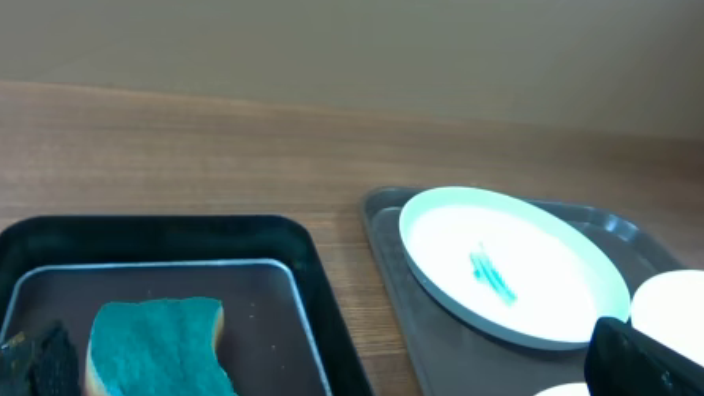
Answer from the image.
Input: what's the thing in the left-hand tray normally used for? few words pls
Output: scrubbing and wiping dishes or surfaces
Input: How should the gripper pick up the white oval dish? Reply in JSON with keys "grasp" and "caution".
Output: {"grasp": "pinch the rim with one finger inside and one outside", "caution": "keep it level so whatever is in it doesn't slide out, and don't squeeze hard in case it's brittle"}
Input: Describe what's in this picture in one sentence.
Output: Two dark trays sit on a wood-grain surface, the left one holding a teal-topped sponge and the right one a white oval dish with a small teal streak in it, with more white items partly visible at the right edge.
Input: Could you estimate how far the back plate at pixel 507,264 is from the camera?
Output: 44.0 cm
